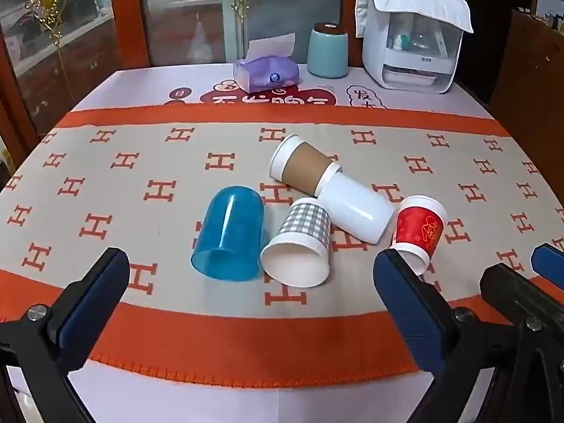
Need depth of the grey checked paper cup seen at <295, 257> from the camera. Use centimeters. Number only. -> 27.1
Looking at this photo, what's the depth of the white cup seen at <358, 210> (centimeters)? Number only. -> 32.3
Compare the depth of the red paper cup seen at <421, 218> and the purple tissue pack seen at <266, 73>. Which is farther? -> purple tissue pack
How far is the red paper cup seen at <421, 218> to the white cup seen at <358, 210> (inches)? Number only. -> 3.0
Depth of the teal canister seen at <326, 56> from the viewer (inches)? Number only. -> 26.8
